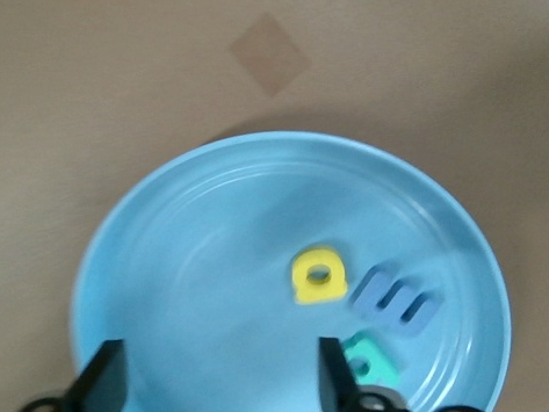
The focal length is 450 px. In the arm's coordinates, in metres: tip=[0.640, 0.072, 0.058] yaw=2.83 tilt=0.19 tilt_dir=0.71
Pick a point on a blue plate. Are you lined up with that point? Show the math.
Blue plate: at (183, 277)
Going straight down, the gripper lands at: (240, 287)
Gap right in the image ≈ -0.028 m
Gap up in the image ≈ 0.005 m
Image right, in the arm's axes = (cos(yaw), sin(yaw)) = (cos(2.83), sin(2.83)) = (-0.952, 0.307)
Image up, in the arm's axes = (-sin(yaw), cos(yaw)) = (-0.307, -0.952)
Move = gap right × image right + gap up × image up = -0.028 × (-0.952, 0.307) + 0.005 × (-0.307, -0.952) = (0.025, -0.013) m
Goal = tip + move = (0.640, 0.072) + (0.025, -0.013) = (0.665, 0.059) m
Distance to move = √(0.025² + (-0.013)²) = 0.028 m
Lined up (within 0.02 m)? 0.028 ≥ 0.02, so no
